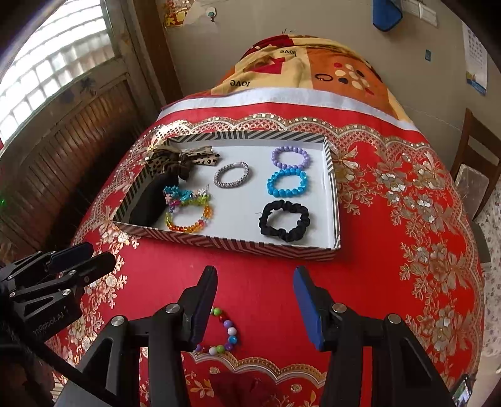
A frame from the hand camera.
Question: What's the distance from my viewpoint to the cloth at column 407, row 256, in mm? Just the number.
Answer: 201

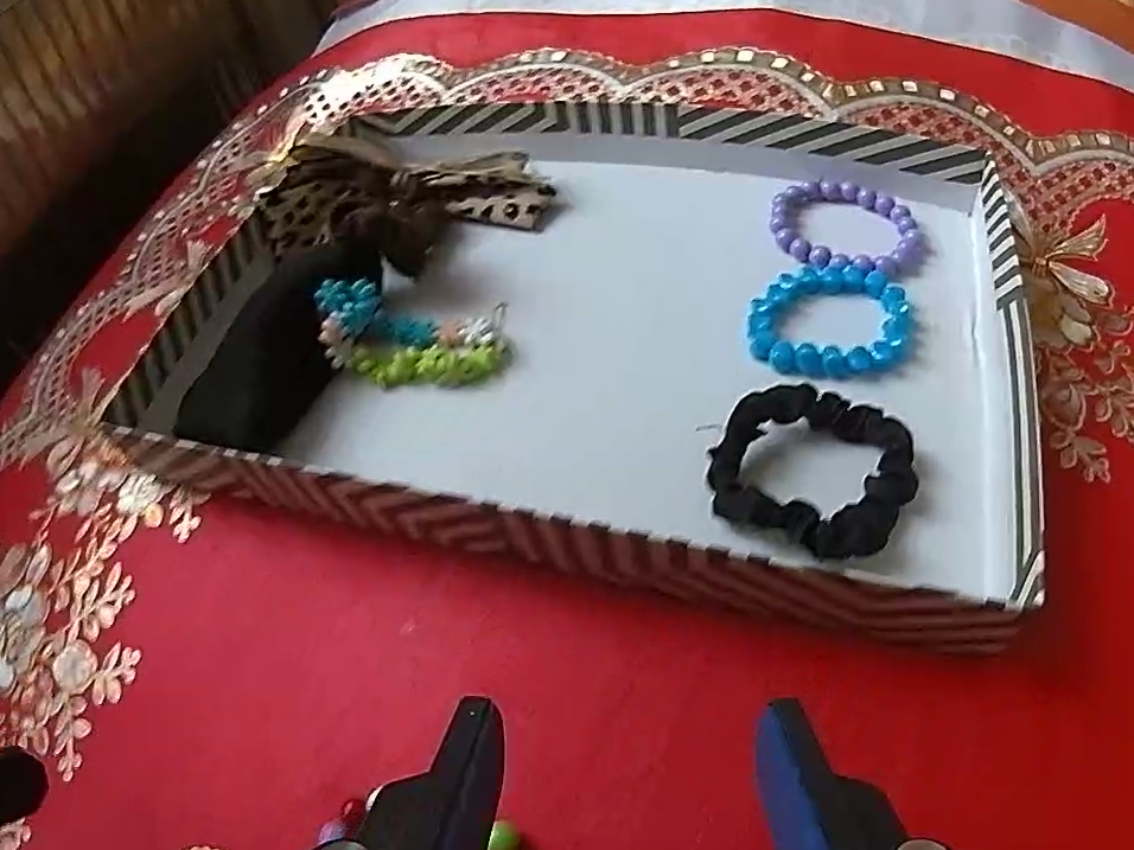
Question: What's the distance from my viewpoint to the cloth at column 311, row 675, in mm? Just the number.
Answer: 212

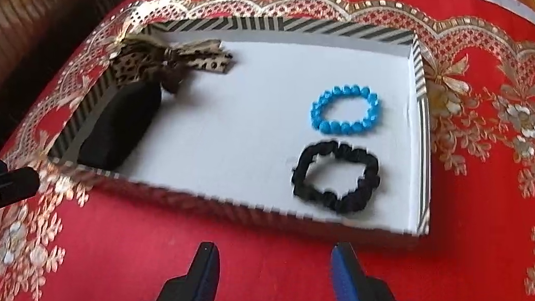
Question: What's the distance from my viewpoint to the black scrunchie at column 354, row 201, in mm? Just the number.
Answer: 211

